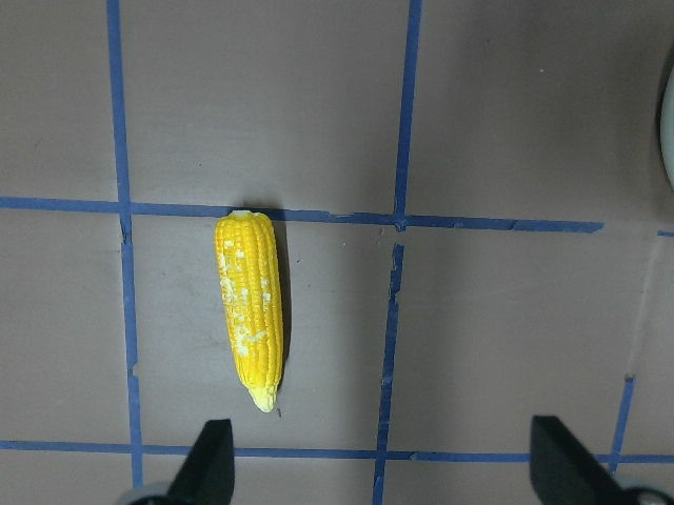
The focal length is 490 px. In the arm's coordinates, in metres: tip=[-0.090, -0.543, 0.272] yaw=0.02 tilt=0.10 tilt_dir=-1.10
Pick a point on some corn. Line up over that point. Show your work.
Corn: at (246, 257)
Spot straight below the gripper: (341, 254)
Gap right in the picture: about -0.077 m
Gap up in the picture: about 0.011 m
Picture right, in the arm's axes = (cos(yaw), sin(yaw)) = (cos(0.02), sin(0.02)) = (1.000, 0.020)
Picture up, in the arm's axes = (-sin(yaw), cos(yaw)) = (-0.020, 1.000)
Move = gap right * picture right + gap up * picture up = -0.077 * (1.000, 0.020) + 0.011 * (-0.020, 1.000) = (-0.077, 0.009) m
Target = tip + move = (-0.090, -0.543) + (-0.077, 0.009) = (-0.167, -0.534) m
Distance to move = sqrt((-0.077)^2 + 0.009^2) = 0.078 m
Lined up before moving (within 0.02 m)? 0.078 >= 0.02, so no
